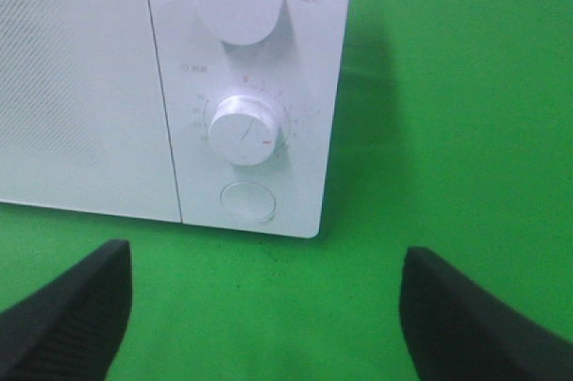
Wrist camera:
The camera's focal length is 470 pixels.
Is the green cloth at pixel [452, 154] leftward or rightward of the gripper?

Right.

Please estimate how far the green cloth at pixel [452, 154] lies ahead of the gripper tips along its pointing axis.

11.1 inches.

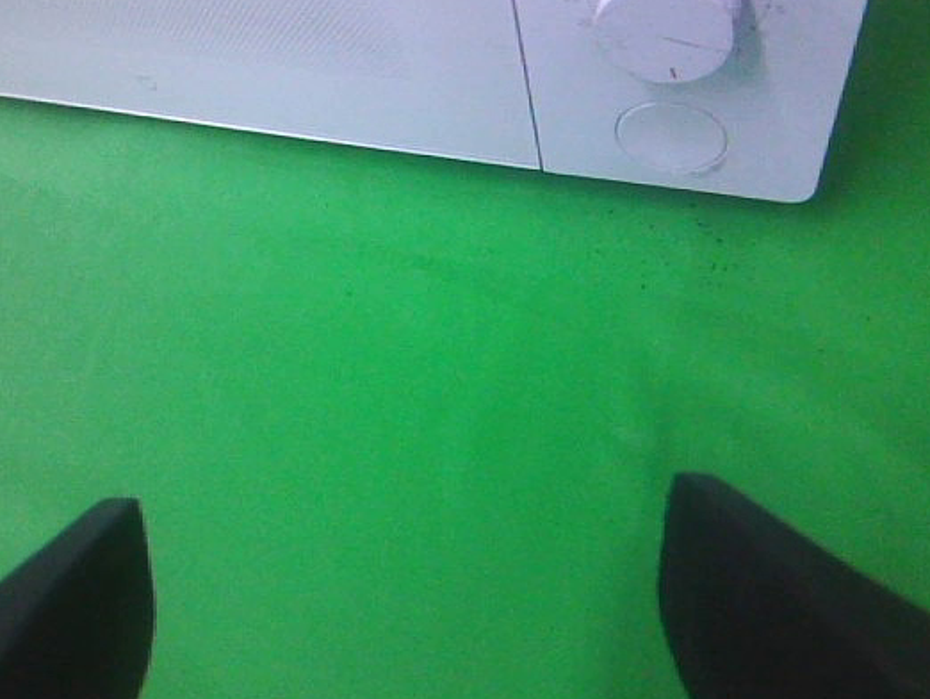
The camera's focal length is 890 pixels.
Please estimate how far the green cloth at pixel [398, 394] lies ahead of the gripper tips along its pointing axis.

7.7 inches.

